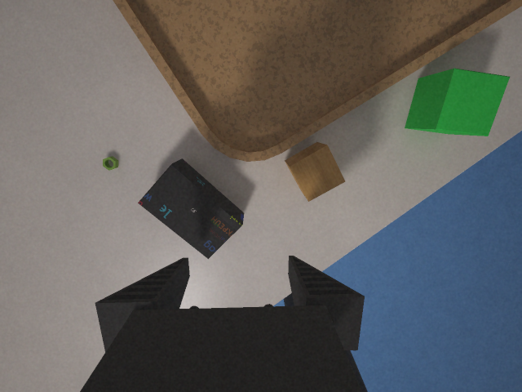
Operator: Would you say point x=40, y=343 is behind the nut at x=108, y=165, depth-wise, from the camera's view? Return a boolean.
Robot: true
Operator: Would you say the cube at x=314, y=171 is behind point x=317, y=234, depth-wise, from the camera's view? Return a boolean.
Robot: false
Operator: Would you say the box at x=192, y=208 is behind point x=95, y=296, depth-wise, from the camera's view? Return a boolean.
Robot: false
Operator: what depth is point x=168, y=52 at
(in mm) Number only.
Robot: 178
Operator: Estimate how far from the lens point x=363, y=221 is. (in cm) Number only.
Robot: 22.2
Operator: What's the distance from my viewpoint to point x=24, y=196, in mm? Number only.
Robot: 208
